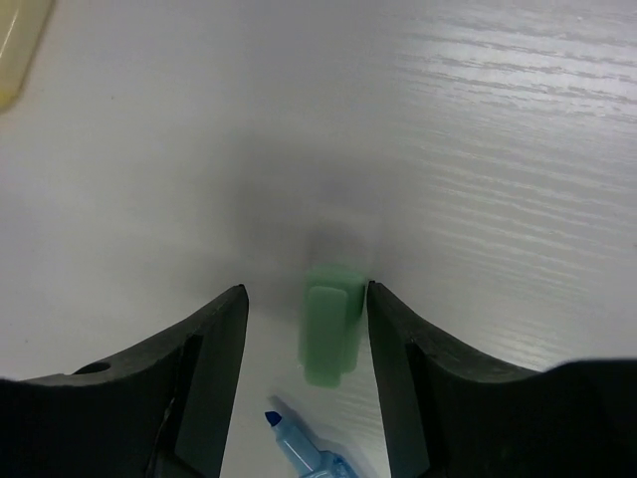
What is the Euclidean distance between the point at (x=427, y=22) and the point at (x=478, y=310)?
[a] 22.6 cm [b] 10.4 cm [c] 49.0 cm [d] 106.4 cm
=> b
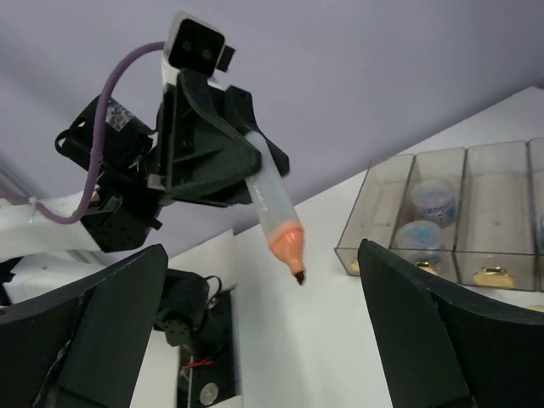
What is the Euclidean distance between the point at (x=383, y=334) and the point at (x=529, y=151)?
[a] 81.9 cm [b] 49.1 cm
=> b
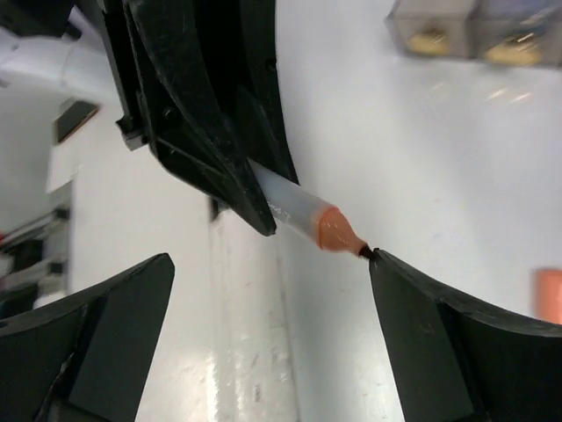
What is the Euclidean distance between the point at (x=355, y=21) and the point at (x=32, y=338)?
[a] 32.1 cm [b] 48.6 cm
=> b
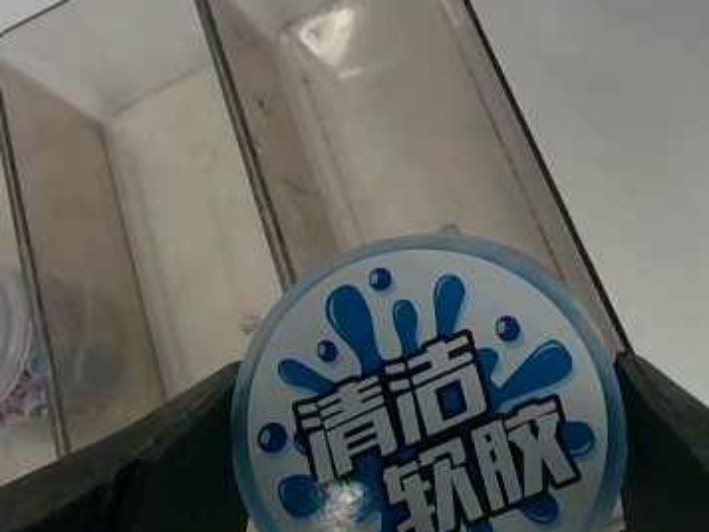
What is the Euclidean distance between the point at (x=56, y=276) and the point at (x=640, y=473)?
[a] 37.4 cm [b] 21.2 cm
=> b
